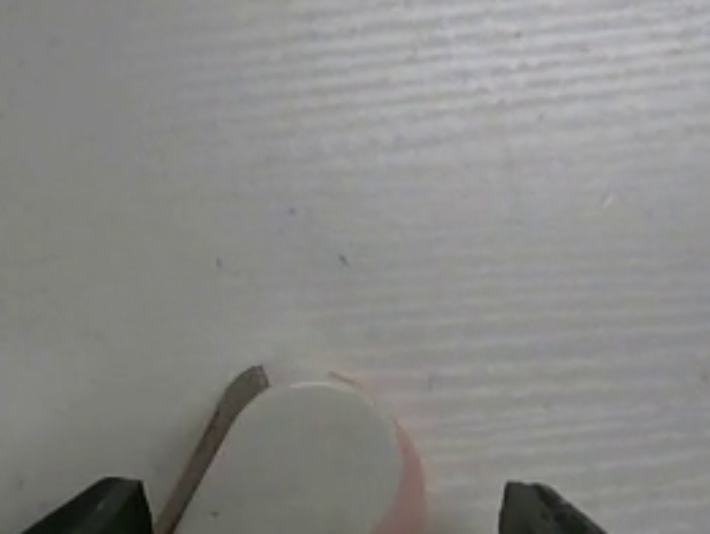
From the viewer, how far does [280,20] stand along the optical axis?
7.03 inches

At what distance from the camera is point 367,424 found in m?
0.168

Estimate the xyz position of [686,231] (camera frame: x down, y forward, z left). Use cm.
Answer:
(-0.6, 18.2, -5.7)

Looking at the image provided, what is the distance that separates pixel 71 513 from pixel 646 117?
0.115m

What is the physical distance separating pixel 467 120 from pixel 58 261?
7.1 centimetres

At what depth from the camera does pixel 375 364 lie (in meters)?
0.177

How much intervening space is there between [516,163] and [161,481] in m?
0.079

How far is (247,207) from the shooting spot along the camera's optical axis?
17.7cm

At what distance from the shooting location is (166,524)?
0.172 m

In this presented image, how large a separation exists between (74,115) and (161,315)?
35 millimetres

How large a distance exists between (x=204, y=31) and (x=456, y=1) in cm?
4.2

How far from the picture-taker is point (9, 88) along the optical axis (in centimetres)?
17.5

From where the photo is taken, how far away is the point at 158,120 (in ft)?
0.579

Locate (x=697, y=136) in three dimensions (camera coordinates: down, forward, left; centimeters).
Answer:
(-2.2, 18.3, -5.8)

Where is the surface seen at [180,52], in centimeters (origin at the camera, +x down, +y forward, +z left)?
(-3.4, 17.7, 2.8)

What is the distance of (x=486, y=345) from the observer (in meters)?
0.179

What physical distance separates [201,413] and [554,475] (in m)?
0.061

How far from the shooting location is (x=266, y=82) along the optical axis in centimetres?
17.8
